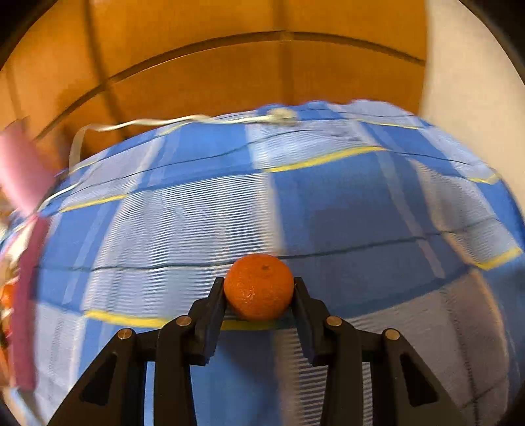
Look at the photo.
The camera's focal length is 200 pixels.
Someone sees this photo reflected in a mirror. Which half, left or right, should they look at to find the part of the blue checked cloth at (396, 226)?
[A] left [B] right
[A] left
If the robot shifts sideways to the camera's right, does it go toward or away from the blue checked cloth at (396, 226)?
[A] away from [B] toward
[B] toward
